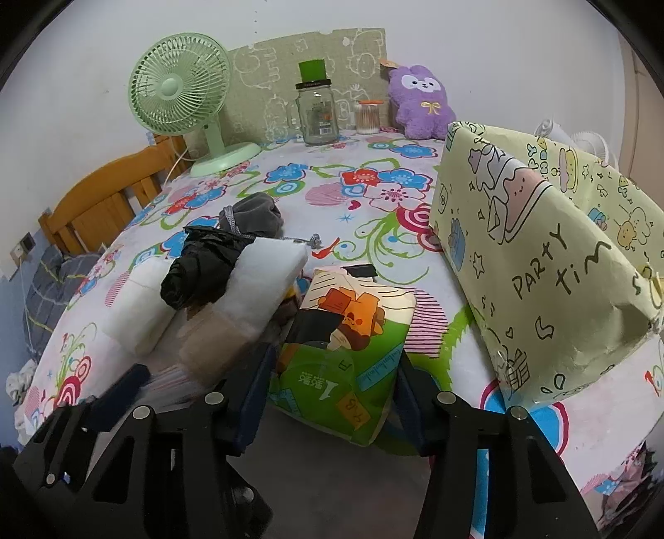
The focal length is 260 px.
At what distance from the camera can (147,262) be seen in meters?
0.196

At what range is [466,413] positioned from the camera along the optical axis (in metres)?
0.066

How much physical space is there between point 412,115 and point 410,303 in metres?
0.493

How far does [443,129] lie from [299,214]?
403 mm

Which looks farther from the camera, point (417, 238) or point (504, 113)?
point (504, 113)

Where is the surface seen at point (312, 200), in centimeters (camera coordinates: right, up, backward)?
(-2.0, 9.7, -28.3)

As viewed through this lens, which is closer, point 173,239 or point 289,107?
point 173,239

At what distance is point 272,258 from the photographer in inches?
5.51

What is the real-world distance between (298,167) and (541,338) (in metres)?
0.391

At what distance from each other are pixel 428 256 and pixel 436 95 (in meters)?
0.465

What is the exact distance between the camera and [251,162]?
1.505ft

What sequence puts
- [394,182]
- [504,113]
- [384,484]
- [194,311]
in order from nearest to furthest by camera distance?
[384,484], [194,311], [394,182], [504,113]

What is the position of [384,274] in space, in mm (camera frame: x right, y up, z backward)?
(40, 7, -183)

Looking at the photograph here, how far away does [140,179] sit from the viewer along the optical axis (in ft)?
1.888

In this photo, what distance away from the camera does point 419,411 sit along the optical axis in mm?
73

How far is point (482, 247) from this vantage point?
11.5cm

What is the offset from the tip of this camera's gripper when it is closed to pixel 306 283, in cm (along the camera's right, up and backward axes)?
(-1.9, 3.7, -5.7)

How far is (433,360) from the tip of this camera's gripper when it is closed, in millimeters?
57

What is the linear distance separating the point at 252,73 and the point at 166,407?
687mm

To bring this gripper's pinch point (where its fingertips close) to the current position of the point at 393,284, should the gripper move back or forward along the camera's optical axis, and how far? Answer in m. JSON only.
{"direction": "forward", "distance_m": 0.045}

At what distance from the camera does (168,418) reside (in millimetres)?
65

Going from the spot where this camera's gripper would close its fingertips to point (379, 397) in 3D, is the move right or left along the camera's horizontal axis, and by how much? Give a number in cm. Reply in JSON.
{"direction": "right", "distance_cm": 1.9}

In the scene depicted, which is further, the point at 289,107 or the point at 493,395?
the point at 289,107

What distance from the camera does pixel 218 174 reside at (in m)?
0.444

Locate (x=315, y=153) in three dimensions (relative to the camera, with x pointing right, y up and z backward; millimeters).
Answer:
(-28, 245, -433)

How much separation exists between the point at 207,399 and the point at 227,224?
16.8 cm

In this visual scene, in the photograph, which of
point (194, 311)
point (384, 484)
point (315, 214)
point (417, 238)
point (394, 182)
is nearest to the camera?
point (384, 484)
